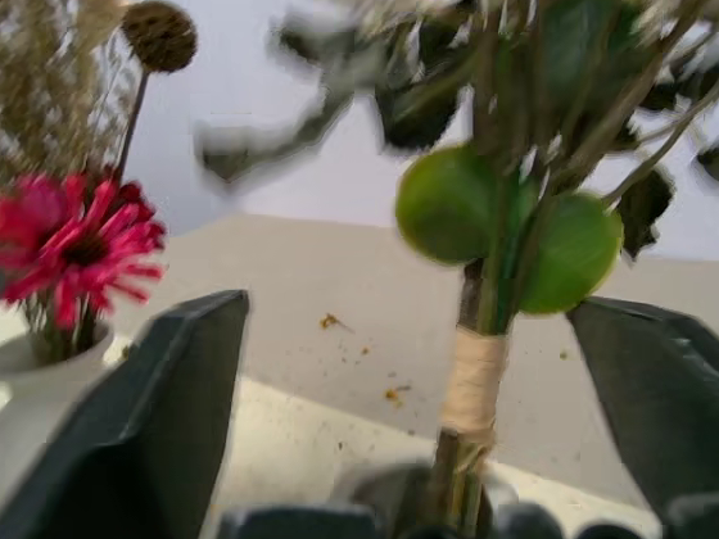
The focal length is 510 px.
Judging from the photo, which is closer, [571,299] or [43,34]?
[571,299]

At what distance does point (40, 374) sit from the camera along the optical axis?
0.192m

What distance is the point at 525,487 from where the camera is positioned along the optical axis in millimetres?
291

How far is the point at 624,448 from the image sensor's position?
0.088m

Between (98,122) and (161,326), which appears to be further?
(98,122)

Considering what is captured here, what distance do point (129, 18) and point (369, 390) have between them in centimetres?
29.4

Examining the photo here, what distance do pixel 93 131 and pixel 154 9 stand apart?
0.052 m

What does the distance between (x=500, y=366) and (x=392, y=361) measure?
13.08 inches

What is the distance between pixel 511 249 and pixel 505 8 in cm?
4.2

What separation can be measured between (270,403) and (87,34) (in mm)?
274

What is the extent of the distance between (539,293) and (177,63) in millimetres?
167

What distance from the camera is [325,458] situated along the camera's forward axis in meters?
0.328

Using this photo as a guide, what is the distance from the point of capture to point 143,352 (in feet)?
0.230

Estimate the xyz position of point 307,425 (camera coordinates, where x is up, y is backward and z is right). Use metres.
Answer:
(-0.110, -0.361, -0.036)

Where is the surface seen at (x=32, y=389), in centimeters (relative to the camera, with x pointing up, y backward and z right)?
(-4.5, -19.1, -12.2)

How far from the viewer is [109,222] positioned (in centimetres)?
18.8

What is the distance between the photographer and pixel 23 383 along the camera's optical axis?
0.190 meters

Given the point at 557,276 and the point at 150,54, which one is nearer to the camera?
the point at 557,276

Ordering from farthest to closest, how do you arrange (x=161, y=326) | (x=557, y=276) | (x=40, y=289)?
(x=40, y=289) > (x=557, y=276) > (x=161, y=326)

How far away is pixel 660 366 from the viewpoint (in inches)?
2.92

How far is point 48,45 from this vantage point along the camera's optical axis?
0.188 m

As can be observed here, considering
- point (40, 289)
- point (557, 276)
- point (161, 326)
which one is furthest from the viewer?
point (40, 289)

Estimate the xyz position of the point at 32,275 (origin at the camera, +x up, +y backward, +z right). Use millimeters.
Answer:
(-2, -162, -104)
